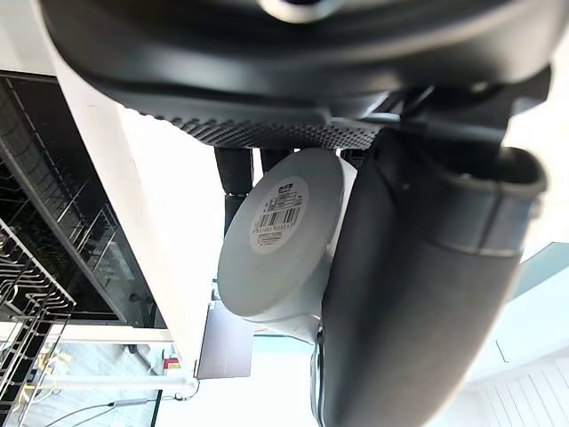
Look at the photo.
[request] hey which is further back, the point at (x=268, y=221) or the point at (x=404, y=350)
[reply] point at (x=268, y=221)
[request] Is distance camera to the point at (x=282, y=177) smaller than 210mm?
[reply] Yes.
[request] What distance is the point at (x=412, y=162) from the camera at? Give it in millimetres. Number only.
[reply] 46
[request] What is the depth value of the point at (x=114, y=195)? Give it in millimetres. Number only.
[reply] 284
[request] How far does the camera sit from the point at (x=339, y=373)? Give it in millimetres. Number only.
[reply] 65
